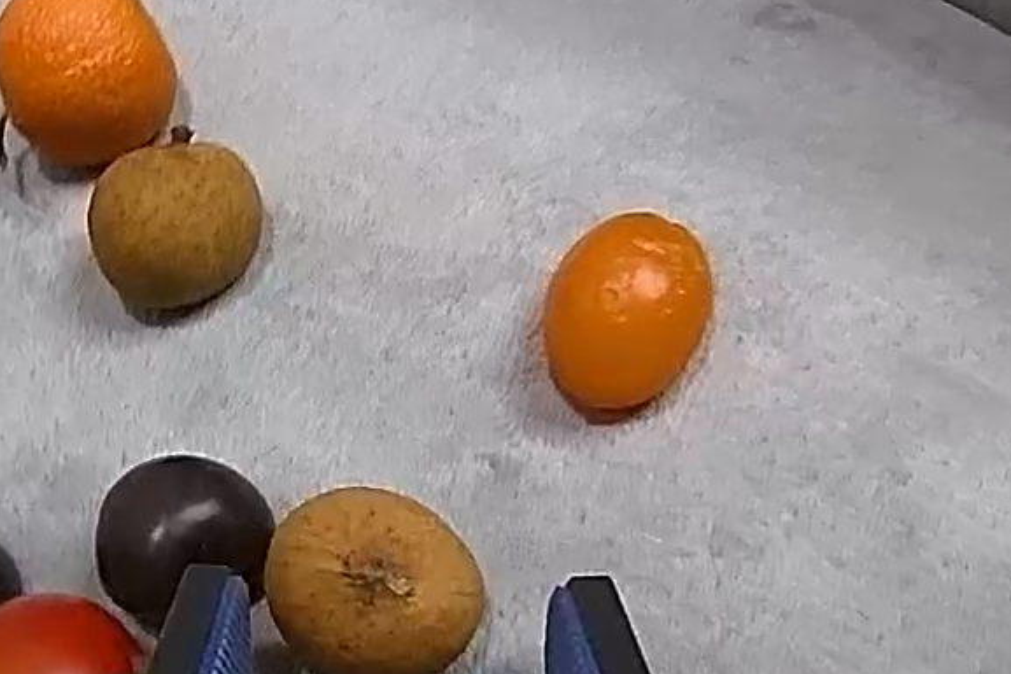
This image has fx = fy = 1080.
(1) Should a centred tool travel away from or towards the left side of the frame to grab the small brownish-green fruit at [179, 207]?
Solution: Towards
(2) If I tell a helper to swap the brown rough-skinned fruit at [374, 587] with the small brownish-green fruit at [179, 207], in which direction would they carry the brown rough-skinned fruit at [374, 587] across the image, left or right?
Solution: Left
